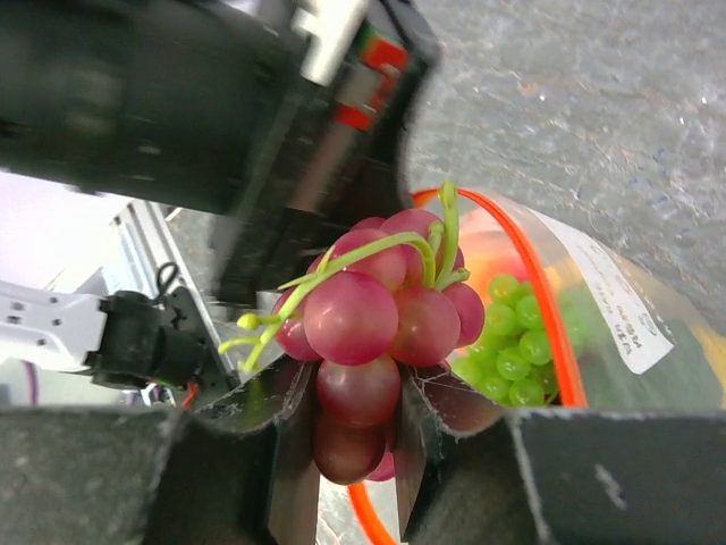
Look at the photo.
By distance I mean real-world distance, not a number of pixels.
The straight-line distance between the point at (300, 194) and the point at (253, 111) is 2.3 cm.
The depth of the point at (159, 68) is 9.7 cm.
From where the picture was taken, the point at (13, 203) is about 58.6 cm away.
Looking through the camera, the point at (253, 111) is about 10.7 cm away.
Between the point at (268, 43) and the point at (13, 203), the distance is 65.2 cm.
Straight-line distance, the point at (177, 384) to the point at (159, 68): 44.7 cm.
